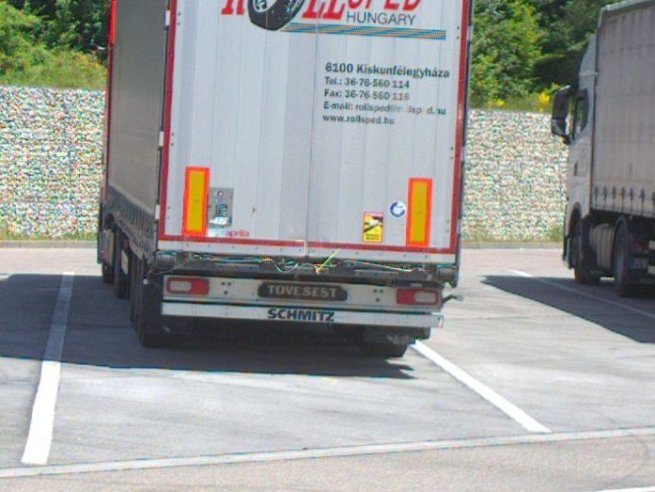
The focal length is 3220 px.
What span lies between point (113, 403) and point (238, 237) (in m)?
3.86

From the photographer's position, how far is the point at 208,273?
28571mm

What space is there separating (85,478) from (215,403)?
5.11 meters

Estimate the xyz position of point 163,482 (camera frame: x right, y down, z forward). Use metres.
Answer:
(-0.91, 1.30, 17.85)

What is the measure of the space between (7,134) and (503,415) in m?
31.5

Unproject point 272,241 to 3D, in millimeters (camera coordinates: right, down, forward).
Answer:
(-461, -37, 26666)

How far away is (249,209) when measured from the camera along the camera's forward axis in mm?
26669

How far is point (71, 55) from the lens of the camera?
2303 inches

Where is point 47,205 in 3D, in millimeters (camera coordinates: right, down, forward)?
(-4758, -681, 54674)

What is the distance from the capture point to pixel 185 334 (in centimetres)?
2939

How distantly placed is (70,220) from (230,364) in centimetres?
2811

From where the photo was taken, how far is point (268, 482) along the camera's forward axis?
1788 cm

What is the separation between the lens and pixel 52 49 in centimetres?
5745

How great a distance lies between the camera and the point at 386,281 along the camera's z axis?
28828mm

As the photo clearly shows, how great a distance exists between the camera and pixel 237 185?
87.4 ft

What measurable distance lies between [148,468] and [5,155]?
35.8 metres

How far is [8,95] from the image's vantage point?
179 feet
